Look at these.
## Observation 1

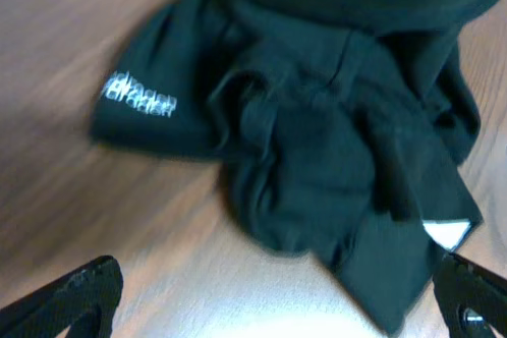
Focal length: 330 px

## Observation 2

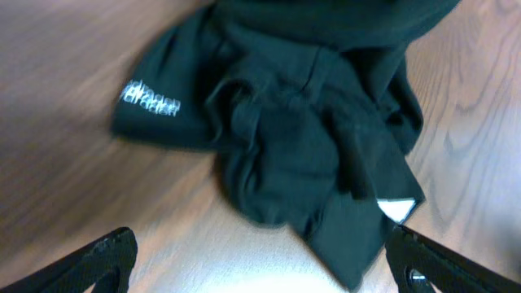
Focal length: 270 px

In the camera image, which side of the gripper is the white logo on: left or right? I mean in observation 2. left
